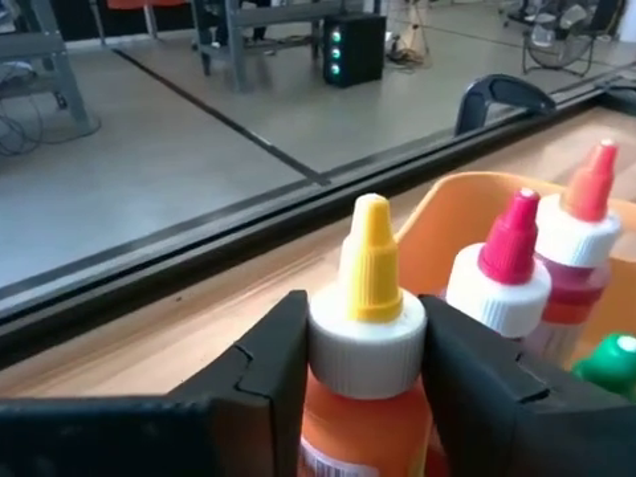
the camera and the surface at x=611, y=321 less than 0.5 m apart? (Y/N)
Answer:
Y
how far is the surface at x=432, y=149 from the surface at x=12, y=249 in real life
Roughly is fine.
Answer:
1.9 m
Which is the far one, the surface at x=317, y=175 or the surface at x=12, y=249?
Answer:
the surface at x=317, y=175
